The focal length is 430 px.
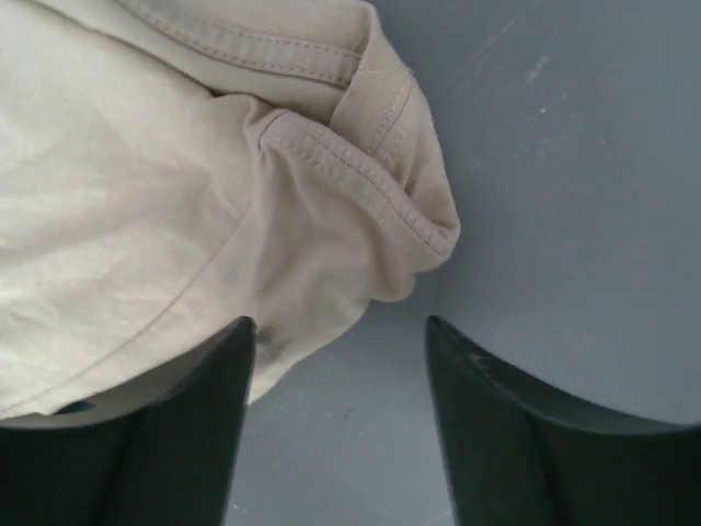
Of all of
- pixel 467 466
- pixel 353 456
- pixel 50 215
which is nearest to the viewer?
pixel 467 466

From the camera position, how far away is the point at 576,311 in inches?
5.78

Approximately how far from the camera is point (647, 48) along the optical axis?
0.386 ft

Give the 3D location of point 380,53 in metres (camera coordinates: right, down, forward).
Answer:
(0.008, -0.059, 0.118)

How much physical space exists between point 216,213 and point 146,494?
0.10 m

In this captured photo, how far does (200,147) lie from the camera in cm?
13.6

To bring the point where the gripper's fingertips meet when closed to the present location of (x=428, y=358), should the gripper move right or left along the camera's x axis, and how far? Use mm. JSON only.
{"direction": "right", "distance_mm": 31}

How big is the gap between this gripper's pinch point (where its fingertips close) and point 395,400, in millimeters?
45

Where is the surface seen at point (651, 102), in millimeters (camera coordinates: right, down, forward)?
(86, -47, 122)

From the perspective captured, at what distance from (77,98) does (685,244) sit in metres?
0.20

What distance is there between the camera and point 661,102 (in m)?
0.12

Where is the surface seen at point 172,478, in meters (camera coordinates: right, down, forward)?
(-0.033, 0.039, 0.079)

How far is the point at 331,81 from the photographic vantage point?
0.13 meters

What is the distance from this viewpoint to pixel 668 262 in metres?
0.14

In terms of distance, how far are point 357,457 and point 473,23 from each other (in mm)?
166

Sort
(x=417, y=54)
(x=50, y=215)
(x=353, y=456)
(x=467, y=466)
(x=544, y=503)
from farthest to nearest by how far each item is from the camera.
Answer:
1. (x=353, y=456)
2. (x=50, y=215)
3. (x=417, y=54)
4. (x=467, y=466)
5. (x=544, y=503)

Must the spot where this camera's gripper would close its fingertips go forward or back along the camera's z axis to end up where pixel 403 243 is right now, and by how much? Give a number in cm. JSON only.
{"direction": "back", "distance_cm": 2.9}

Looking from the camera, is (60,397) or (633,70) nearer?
(633,70)

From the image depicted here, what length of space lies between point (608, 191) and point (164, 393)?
0.14 meters

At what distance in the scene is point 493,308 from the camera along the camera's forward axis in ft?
0.49

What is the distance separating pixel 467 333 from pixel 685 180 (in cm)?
8.2

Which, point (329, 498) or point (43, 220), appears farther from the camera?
point (329, 498)

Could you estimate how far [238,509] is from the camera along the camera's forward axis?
206mm

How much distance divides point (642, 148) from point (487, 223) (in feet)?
0.16

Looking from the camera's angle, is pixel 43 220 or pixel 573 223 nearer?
pixel 573 223

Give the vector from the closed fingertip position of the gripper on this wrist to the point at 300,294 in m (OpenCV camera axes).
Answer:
(-0.012, -0.011, -0.014)

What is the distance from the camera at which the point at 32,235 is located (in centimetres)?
16.7
